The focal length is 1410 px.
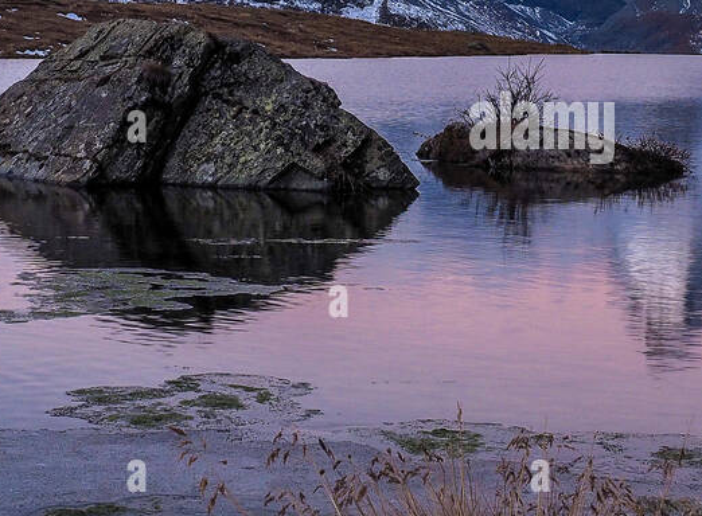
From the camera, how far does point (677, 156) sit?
5144 centimetres

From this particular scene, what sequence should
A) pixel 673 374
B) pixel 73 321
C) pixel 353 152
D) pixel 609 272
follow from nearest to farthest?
pixel 673 374 → pixel 73 321 → pixel 609 272 → pixel 353 152

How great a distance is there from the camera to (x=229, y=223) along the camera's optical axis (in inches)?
1467

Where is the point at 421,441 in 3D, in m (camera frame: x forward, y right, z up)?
(16.96, 0.85, -2.18)

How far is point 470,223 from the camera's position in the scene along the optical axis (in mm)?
37509

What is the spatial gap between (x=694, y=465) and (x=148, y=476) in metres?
5.96

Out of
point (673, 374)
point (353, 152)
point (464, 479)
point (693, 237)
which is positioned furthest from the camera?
point (353, 152)

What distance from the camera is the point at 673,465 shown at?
14.5 m

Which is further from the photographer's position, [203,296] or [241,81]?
[241,81]

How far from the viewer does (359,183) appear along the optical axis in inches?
1705

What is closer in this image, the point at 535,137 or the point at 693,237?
the point at 693,237

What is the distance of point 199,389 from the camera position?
64.0 feet

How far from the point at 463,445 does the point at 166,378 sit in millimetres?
5477

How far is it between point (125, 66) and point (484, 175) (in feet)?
42.1

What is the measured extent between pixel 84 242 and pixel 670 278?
1355cm

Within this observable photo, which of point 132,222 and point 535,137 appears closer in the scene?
point 132,222

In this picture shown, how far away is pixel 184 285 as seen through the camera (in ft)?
92.1

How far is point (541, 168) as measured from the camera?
162 ft

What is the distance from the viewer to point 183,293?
27.2m

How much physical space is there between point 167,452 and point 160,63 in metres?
29.3

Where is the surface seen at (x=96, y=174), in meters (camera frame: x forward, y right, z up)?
(43.85, -7.58, 2.56)

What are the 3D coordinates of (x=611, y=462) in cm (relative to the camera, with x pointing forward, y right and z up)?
(1564, 290, -229)

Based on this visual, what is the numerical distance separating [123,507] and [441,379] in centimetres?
689
